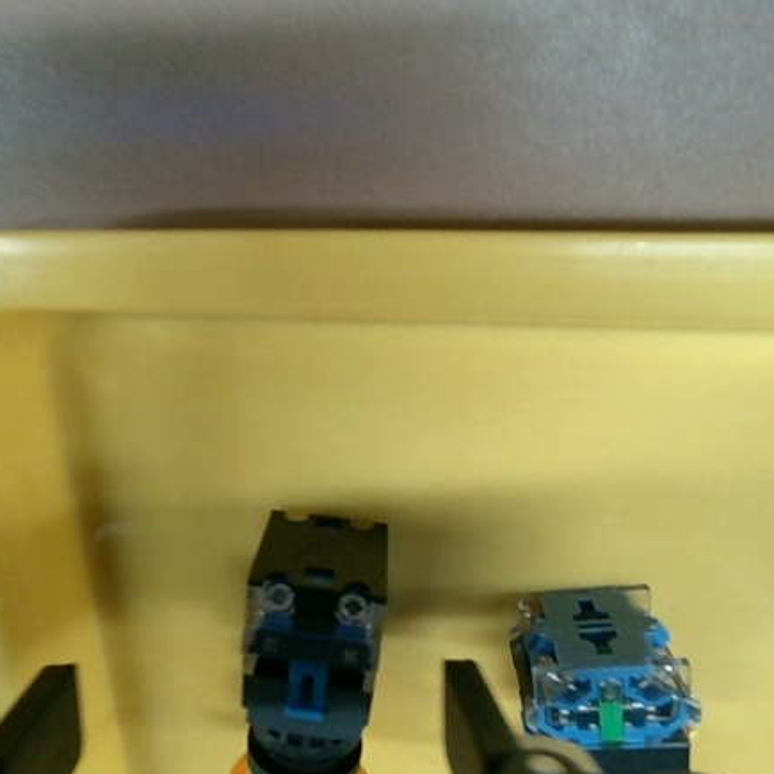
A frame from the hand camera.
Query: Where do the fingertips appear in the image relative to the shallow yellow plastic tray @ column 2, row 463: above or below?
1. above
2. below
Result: 2
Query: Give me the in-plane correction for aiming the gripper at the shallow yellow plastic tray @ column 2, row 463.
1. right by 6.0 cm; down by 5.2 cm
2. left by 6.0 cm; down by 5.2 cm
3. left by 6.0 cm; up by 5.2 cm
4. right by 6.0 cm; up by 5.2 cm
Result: 3
